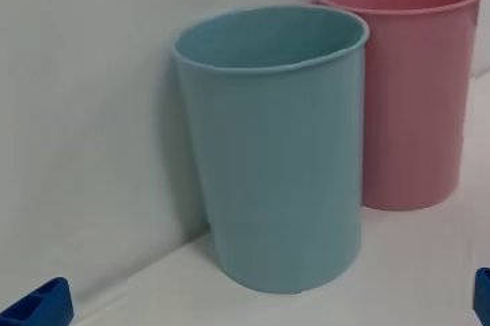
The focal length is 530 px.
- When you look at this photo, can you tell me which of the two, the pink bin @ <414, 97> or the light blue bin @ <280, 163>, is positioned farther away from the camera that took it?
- The pink bin is more distant.
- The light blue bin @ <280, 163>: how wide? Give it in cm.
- Just about 14.7 centimeters.
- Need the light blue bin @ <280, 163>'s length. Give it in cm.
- Around 26.9 centimeters long.
